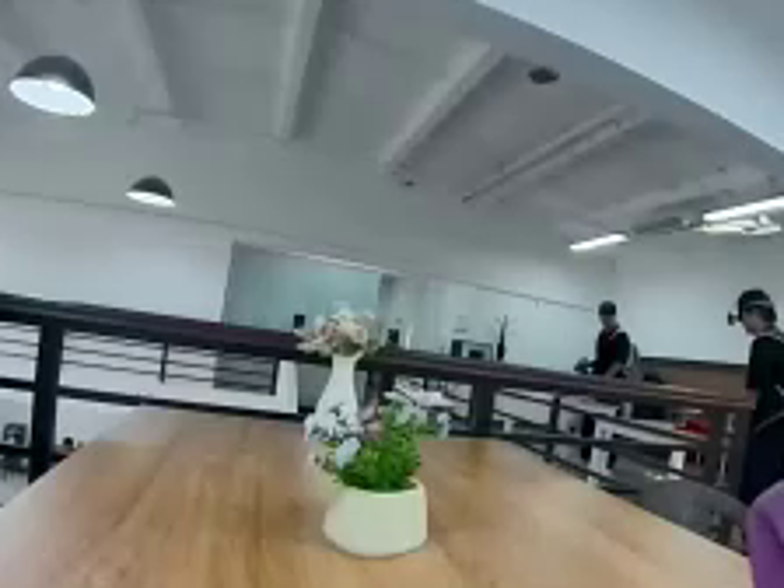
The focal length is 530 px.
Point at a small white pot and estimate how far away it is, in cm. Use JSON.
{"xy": [372, 526], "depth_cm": 57.8}
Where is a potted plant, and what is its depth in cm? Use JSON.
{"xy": [372, 456], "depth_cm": 59.5}
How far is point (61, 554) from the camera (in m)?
0.423
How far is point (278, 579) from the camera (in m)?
0.487
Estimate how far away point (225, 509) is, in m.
0.641
